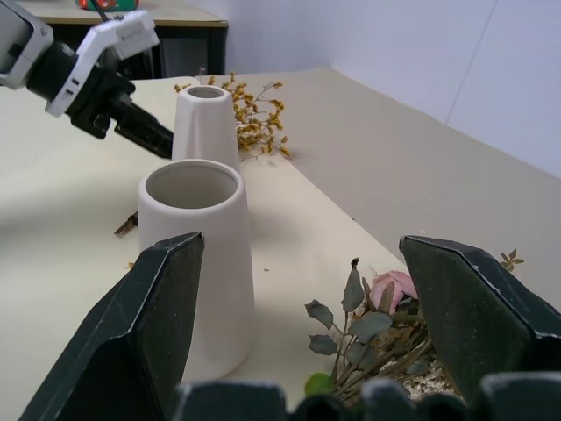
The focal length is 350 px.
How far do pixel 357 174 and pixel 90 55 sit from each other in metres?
0.354

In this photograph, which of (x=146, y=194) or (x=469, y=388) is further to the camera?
(x=146, y=194)

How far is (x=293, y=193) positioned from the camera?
0.443 m

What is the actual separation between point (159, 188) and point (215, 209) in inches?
1.78

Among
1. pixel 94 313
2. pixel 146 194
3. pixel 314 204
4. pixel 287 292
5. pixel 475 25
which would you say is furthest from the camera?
pixel 475 25

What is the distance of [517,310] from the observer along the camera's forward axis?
6.1cm

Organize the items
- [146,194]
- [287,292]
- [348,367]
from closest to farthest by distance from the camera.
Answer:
[146,194]
[348,367]
[287,292]

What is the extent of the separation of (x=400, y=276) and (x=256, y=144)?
1.127 ft

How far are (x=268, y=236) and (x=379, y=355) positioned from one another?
0.575ft

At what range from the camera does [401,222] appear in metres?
0.418

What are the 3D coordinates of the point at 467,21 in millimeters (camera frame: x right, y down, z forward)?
(332, -329, 596)

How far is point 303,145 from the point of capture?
1.822ft

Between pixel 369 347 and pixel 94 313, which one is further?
pixel 369 347

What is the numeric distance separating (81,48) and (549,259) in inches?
20.38

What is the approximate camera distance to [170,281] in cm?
7.4

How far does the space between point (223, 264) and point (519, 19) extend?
623 millimetres

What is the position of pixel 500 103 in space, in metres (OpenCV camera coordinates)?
(0.378, -0.183, 0.581)

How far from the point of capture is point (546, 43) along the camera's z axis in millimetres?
511

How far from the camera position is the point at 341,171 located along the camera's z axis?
504 mm

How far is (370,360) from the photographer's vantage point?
0.228 m

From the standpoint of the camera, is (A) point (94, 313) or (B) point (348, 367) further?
(B) point (348, 367)

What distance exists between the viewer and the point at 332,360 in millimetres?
258

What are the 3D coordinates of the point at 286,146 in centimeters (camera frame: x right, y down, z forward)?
(1.5, -10.0, 54.3)
